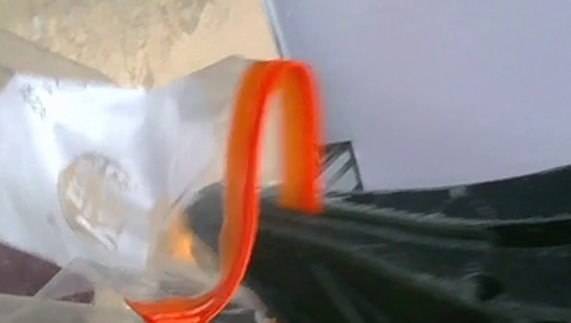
closer to viewer the zipper @ (240, 207) vs point (432, 315) = The zipper @ (240, 207).
camera depth of point (480, 29) = 61.0 cm.
farther from camera (point (467, 254) vs point (456, 62)) = Point (456, 62).
measured depth of point (395, 54) = 65.8 cm.
point (409, 123) distance to camera = 68.1 cm.
point (533, 109) z-depth = 61.7 cm.
d(the zipper @ (240, 207), point (456, 62)) = 52.6 cm.
